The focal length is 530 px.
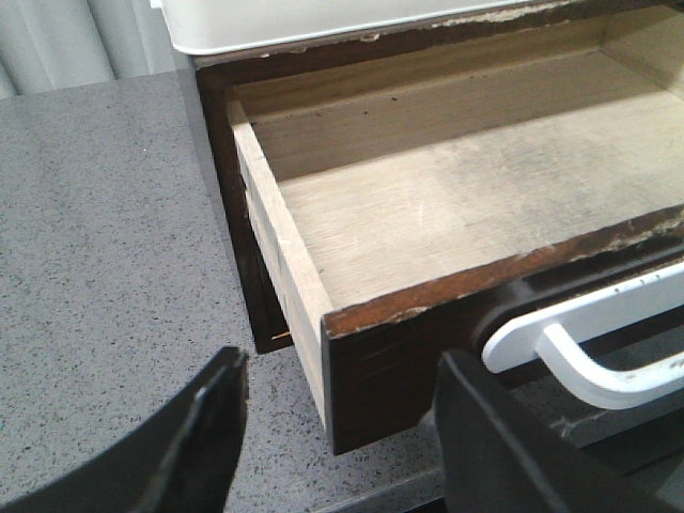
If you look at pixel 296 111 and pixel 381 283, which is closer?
pixel 381 283

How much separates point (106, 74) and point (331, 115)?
0.485 meters

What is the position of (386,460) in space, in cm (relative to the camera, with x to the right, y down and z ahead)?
(2.6, 13.3, 31.4)

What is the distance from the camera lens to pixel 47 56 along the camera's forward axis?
26.53 inches

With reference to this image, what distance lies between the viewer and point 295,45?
249mm

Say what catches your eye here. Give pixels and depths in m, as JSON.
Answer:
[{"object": "drawer", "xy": [449, 202], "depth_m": 0.306}, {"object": "white handle", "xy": [576, 363], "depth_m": 0.174}, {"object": "speckled grey counter", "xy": [108, 245], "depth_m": 0.464}]

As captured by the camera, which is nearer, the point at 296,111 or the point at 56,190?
the point at 296,111

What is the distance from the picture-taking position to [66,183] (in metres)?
0.537

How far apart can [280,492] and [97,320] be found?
19.7 cm

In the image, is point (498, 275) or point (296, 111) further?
point (296, 111)

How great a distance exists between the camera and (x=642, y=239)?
17.6 cm

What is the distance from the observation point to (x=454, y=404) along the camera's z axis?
0.099 metres

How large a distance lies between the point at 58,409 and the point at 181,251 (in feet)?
0.509

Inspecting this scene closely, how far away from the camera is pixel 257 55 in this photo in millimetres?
243

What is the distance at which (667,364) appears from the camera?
0.557 ft

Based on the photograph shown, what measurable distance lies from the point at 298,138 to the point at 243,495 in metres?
0.217

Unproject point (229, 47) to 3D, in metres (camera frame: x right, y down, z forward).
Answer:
(-0.052, -0.086, 0.242)

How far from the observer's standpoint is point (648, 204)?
11.74 inches
